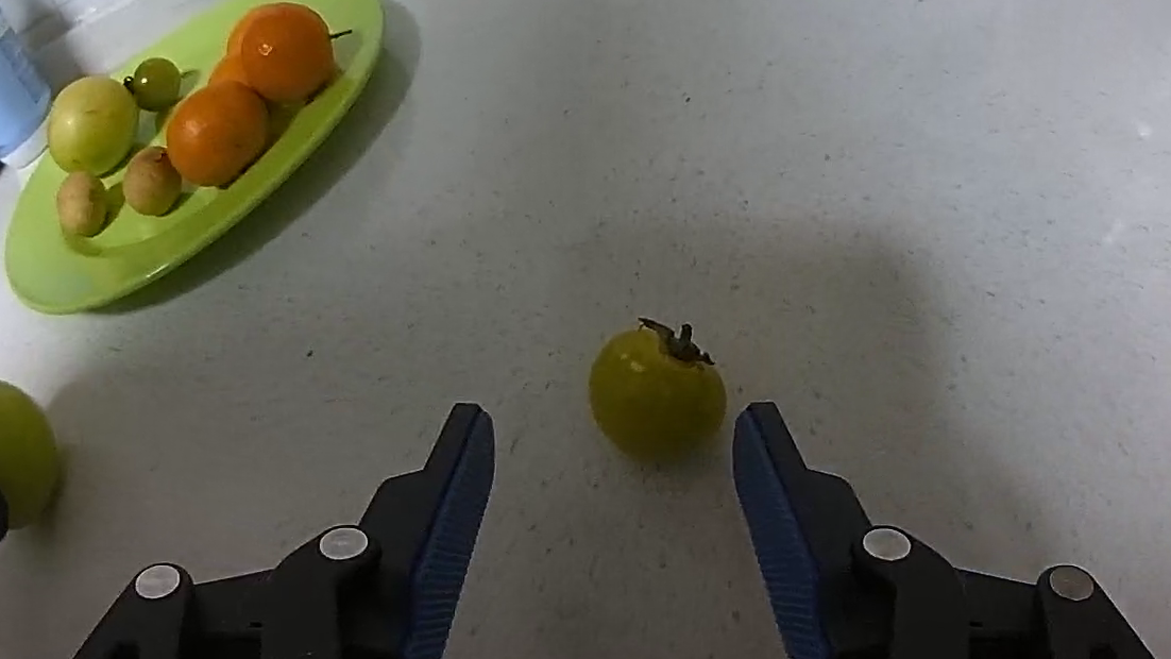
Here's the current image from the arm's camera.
Q: Find the distance between the round lime-green plastic plate at 57,271 and the camera.
(1) 142.5 cm (2) 74.3 cm (3) 20.2 cm (4) 38.8 cm
A: 3
Q: Not the length, the width: how wide is the yellow-green fruit at 659,395?
(1) 4.1 cm (2) 6.1 cm (3) 2.8 cm (4) 9.0 cm
A: 3
Q: The yellow-green fruit at 659,395 is how far from the camera?
(1) 44.1 cm (2) 19.4 cm (3) 12.9 cm (4) 29.2 cm
A: 3
